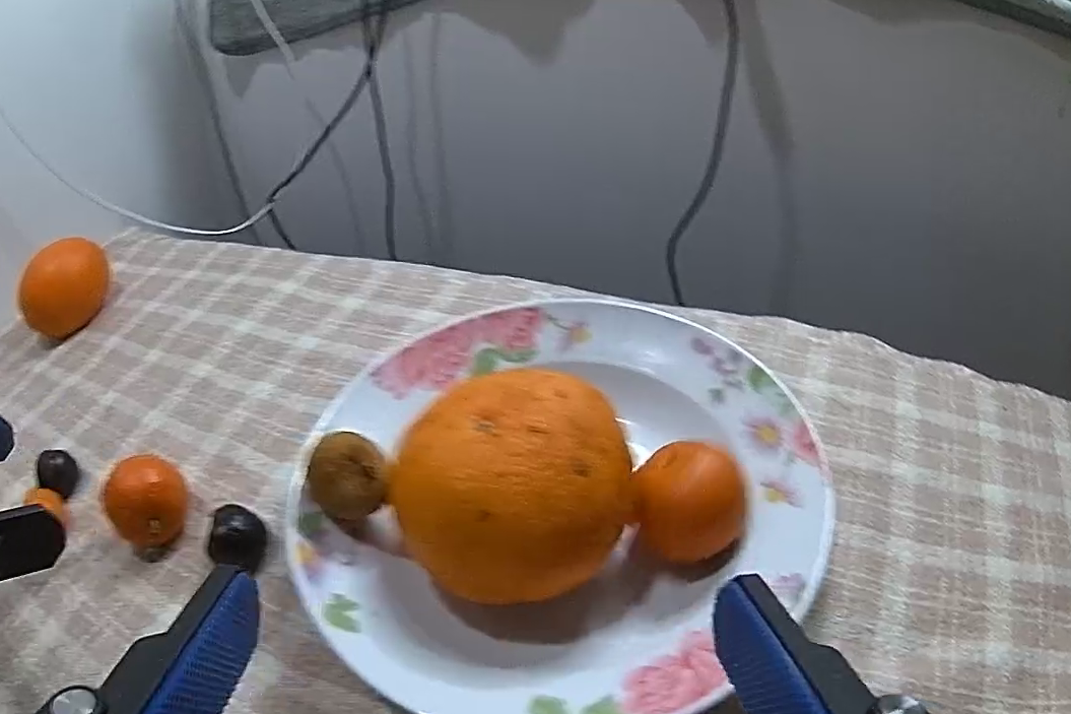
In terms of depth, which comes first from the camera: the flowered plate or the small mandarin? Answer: The flowered plate.
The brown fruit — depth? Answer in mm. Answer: 188 millimeters.
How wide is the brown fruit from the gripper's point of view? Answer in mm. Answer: 29 millimeters.
